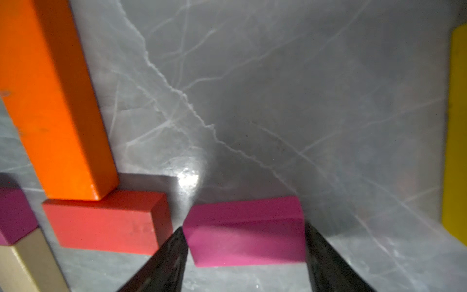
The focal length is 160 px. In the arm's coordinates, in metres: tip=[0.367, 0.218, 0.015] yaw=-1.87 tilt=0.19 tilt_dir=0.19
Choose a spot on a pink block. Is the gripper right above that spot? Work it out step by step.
Pink block: at (242, 237)
Spot straight below the gripper: (239, 236)
Offset right in the image ≈ 0.002 m
Offset up in the image ≈ 0.009 m
Image right, in the arm's axes = (cos(yaw), sin(yaw)) = (cos(-1.87), sin(-1.87)) = (-0.295, -0.956)
Image up, in the arm's axes = (-sin(yaw), cos(yaw)) = (0.956, -0.295)
Move = offset right × image right + offset up × image up = 0.002 × (-0.295, -0.956) + 0.009 × (0.956, -0.295) = (0.008, -0.005) m
New position = tip + move = (0.367, 0.218) + (0.008, -0.005) = (0.375, 0.213) m
Length of the move = √(0.008² + (-0.005)²) = 0.009 m
Lined up (within 0.02 m)? 0.009 < 0.02, so yes
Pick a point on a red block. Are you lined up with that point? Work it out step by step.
Red block: at (106, 224)
Spot straight below the gripper: (239, 236)
Offset right in the image ≈ -0.071 m
Offset up in the image ≈ 0.010 m
Image right, in the arm's axes = (cos(yaw), sin(yaw)) = (cos(-1.87), sin(-1.87)) = (-0.295, -0.956)
Image up, in the arm's axes = (-sin(yaw), cos(yaw)) = (0.956, -0.295)
Move = offset right × image right + offset up × image up = -0.071 × (-0.295, -0.956) + 0.010 × (0.956, -0.295) = (0.031, 0.065) m
New position = tip + move = (0.367, 0.218) + (0.031, 0.065) = (0.398, 0.283) m
Length of the move = √(0.031² + 0.065²) = 0.072 m
Lined up (within 0.02 m)? 0.072 ≥ 0.02, so no
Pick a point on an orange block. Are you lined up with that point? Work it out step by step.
Orange block: at (56, 101)
Spot straight below the gripper: (239, 236)
Offset right in the image ≈ -0.075 m
Offset up in the image ≈ 0.071 m
Image right, in the arm's axes = (cos(yaw), sin(yaw)) = (cos(-1.87), sin(-1.87)) = (-0.295, -0.956)
Image up, in the arm's axes = (-sin(yaw), cos(yaw)) = (0.956, -0.295)
Move = offset right × image right + offset up × image up = -0.075 × (-0.295, -0.956) + 0.071 × (0.956, -0.295) = (0.090, 0.051) m
New position = tip + move = (0.367, 0.218) + (0.090, 0.051) = (0.457, 0.269) m
Length of the move = √(0.090² + 0.051²) = 0.103 m
Lined up (within 0.02 m)? 0.103 ≥ 0.02, so no
